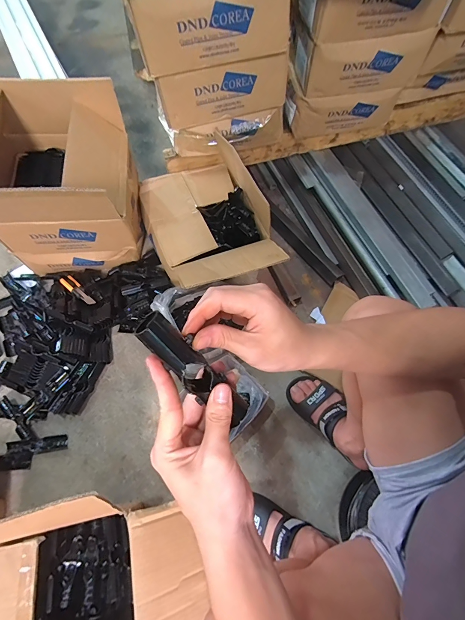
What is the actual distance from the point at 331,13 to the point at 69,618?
4.312ft

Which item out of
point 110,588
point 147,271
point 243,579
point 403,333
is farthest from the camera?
point 147,271

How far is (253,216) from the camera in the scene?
88.3 centimetres

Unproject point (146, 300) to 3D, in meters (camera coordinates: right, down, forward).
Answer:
(-0.232, -0.028, 0.844)

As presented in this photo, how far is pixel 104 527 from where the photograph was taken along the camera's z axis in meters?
0.598

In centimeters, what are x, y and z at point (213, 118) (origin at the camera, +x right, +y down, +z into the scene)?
(-4.9, -49.1, 78.0)

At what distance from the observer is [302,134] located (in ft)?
3.060

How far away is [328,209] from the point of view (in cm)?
97.5

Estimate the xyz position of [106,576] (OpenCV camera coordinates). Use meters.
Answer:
(-0.220, 0.467, 0.564)

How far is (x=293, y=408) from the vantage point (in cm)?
78.8

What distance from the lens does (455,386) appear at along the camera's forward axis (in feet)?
1.414

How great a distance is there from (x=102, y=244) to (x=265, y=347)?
0.649 m

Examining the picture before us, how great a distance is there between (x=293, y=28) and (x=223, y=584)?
1110mm

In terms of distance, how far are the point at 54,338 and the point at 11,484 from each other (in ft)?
1.092

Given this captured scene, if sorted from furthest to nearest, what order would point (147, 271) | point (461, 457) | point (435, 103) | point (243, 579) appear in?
point (435, 103) → point (147, 271) → point (461, 457) → point (243, 579)

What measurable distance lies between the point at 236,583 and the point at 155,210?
2.710 feet

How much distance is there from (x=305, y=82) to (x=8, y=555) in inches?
46.81

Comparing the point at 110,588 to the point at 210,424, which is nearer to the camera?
the point at 210,424

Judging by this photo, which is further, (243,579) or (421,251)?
(421,251)

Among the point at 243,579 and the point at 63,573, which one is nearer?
the point at 243,579

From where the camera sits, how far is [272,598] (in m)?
0.259

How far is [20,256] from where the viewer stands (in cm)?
81.6

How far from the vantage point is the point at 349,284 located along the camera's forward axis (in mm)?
916
